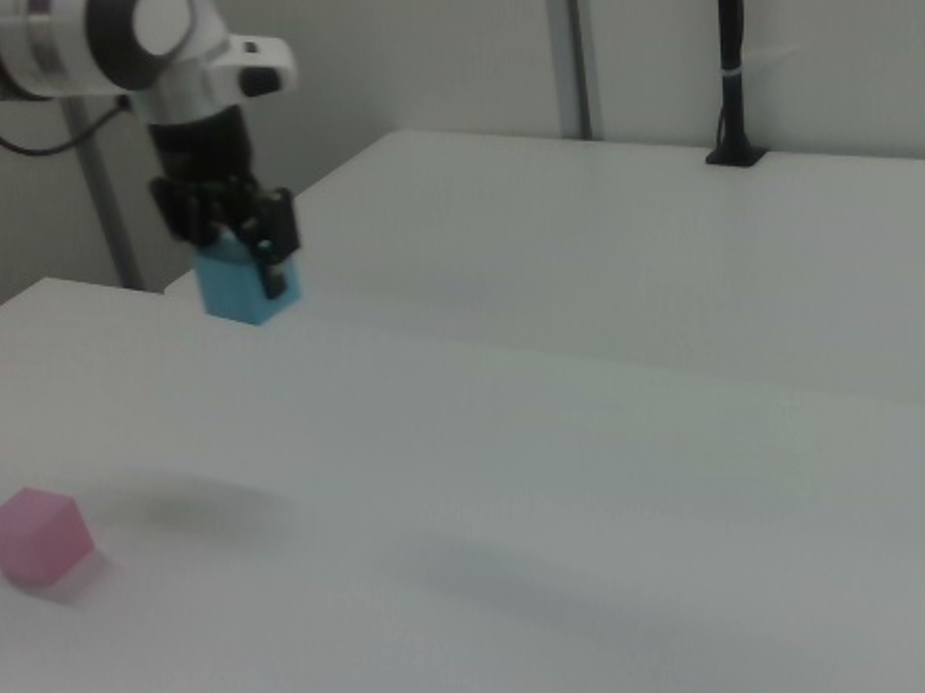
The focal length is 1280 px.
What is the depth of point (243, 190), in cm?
104.9
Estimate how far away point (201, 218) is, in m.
1.09
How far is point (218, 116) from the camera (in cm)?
102.5
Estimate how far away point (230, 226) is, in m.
1.07
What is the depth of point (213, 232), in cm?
112.9
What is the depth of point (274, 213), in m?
1.05
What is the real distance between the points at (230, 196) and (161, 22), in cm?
19.0
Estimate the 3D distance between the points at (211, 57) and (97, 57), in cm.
13.1
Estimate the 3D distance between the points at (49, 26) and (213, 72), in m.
0.15
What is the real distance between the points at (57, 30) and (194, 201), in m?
0.23
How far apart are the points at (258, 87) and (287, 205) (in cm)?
10.0
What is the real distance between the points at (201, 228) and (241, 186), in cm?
7.5
